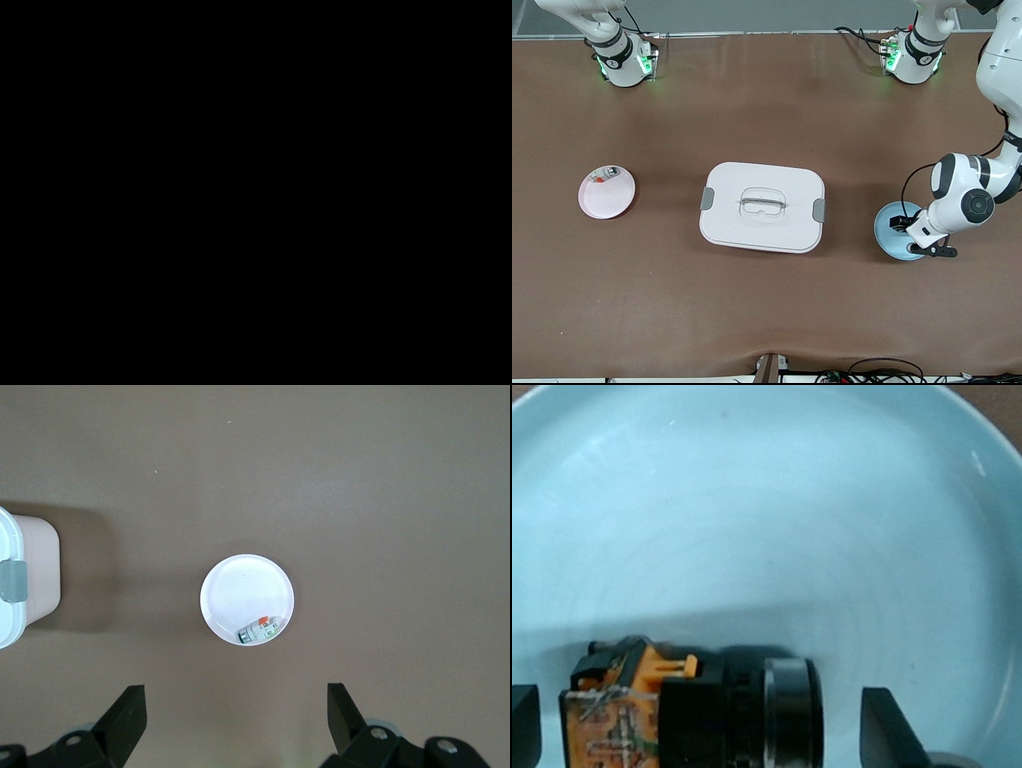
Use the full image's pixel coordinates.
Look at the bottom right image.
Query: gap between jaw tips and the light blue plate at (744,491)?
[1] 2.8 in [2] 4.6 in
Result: 1
